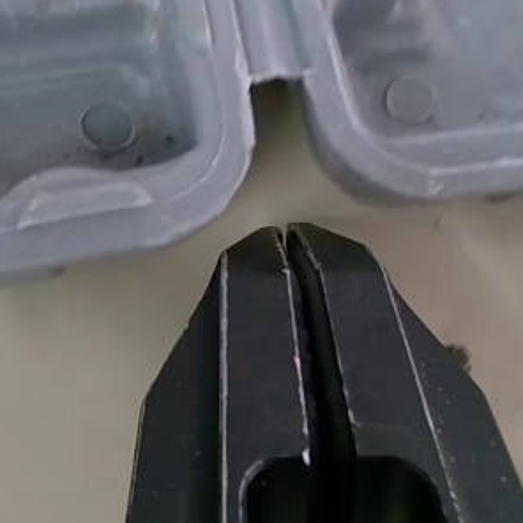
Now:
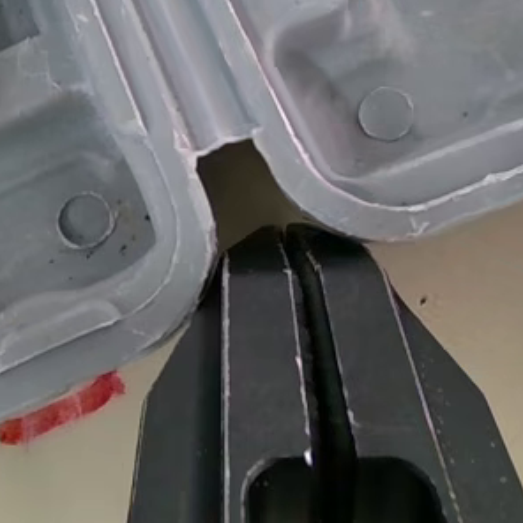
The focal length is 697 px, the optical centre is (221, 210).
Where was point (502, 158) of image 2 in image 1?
moved
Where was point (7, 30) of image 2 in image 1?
moved
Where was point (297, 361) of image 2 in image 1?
on the gripper
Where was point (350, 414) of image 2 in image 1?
on the gripper
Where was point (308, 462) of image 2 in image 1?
on the gripper
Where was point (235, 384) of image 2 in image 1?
on the gripper
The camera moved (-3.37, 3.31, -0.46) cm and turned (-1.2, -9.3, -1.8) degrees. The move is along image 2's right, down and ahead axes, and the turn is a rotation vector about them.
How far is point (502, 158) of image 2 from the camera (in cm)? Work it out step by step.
Same point in image 1: it moved, so can't triangulate
Estimated depth ≈ 8.1 cm
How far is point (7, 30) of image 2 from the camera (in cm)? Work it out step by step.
Same point in image 1: it moved, so can't triangulate
Estimated depth ≈ 9.6 cm
